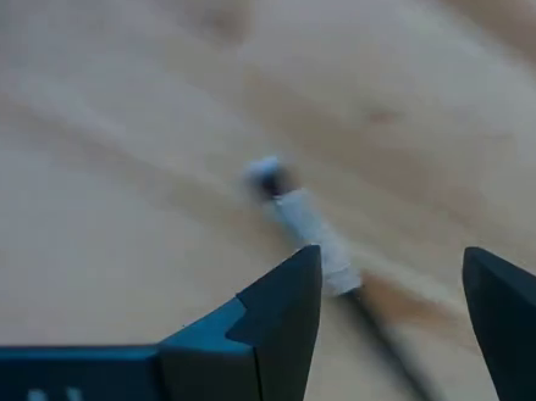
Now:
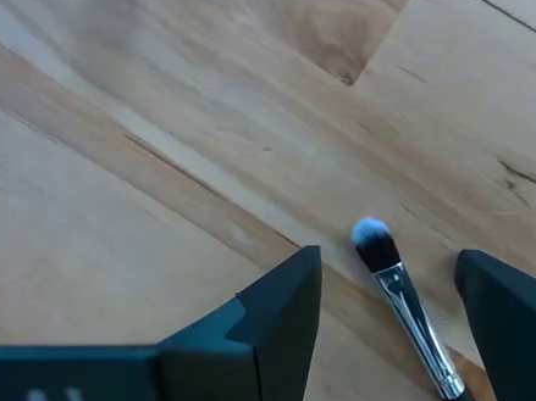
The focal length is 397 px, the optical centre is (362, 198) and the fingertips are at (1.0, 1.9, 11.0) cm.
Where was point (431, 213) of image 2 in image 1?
[314, 149]
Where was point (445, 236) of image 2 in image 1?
[326, 164]
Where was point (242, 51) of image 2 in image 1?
[130, 18]
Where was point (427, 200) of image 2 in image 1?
[309, 137]
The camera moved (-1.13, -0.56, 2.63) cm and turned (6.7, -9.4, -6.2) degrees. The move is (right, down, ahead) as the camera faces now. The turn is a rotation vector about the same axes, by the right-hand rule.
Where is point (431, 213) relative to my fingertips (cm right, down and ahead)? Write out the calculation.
Same point in image 1: (314, 149)
Lens distortion: small
With the camera's turn undone = (314, 149) rotated by (-6.7, 9.4, 6.2) degrees = (382, 195)
Disparity in x = 382 − 431 = -49 px
Pixels from centre = 382 − 362 = 20 px
Depth = (focal length × move right − pixels from centre × move ahead) / disparity = (397 × (-1.13) − 20 × 2.63) / (-49) = (-448.61 − 52.6) / (-49) = -501.21 / (-49) = 10.2 cm
Right of the camera = (x − centre x) × depth / focal length = (431 − 362) × 10.2 / 397 = 1.8 cm
Down from the camera = (y − centre y) × depth / focal length = (213 − 198) × 10.2 / 397 = 0.4 cm
Offset = (right, down, depth) − fingertips = (1.8, 0.4, 10.2) − (1.0, 1.9, 11.0) = (0.8, -1.5, -0.8) cm
Would the fingertips close on that exact spot? maybe
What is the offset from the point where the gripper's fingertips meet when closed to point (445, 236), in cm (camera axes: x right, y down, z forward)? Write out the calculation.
Same point in image 1: (326, 164)
Lens distortion: small
With the camera's turn undone = (326, 164) rotated by (-6.7, 9.4, 6.2) degrees = (393, 210)
Disparity in x = 393 − 445 = -52 px
Pixels from centre = 393 − 362 = 31 px
Depth = (focal length × move right − pixels from centre × move ahead) / disparity = (397 × (-1.13) − 31 × 2.63) / (-52) = (-448.61 − 81.53) / (-52) = -530.14 / (-52) = 10.2 cm
Right of the camera = (x − centre x) × depth / focal length = (445 − 362) × 10.2 / 397 = 2.1 cm
Down from the camera = (y − centre y) × depth / focal length = (236 − 198) × 10.2 / 397 = 1.0 cm
Offset = (right, down, depth) − fingertips = (2.1, 1.0, 10.2) − (1.0, 1.9, 11.0) = (1.1, -0.9, -0.8) cm
Would the fingertips close on that exact spot? maybe
